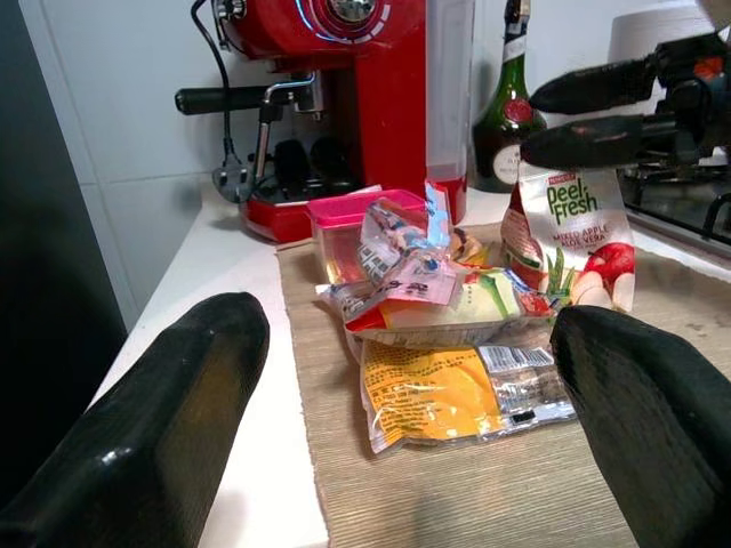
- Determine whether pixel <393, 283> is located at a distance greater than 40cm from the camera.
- nope
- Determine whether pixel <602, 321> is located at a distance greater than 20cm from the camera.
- nope
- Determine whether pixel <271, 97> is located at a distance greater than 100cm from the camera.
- nope
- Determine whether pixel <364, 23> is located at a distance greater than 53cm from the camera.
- nope
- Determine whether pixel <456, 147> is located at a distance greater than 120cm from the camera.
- nope
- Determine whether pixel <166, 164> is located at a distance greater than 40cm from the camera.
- yep
